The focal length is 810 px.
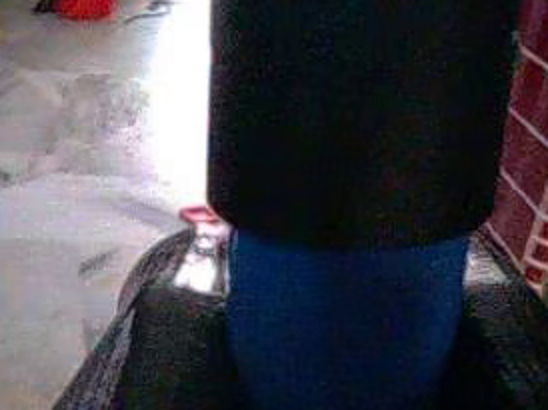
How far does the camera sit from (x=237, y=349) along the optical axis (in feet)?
0.223

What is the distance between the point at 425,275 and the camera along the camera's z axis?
0.062 metres

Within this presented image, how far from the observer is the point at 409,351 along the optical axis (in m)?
0.065

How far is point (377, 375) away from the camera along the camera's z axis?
0.065 metres

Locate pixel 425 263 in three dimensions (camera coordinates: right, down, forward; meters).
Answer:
(0.011, 0.004, 0.062)

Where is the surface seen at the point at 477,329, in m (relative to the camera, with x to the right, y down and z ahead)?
(0.017, 0.010, 0.070)

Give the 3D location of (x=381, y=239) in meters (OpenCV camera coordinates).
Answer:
(0.008, 0.002, 0.060)

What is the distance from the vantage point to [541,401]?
6.3 centimetres

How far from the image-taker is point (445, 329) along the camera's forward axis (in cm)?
6.7

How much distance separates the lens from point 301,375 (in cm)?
6.5

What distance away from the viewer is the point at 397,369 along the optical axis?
6.5 cm

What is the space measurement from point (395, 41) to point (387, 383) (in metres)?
0.027

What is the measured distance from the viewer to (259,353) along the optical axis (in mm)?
66

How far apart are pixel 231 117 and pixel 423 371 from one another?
2.6 centimetres
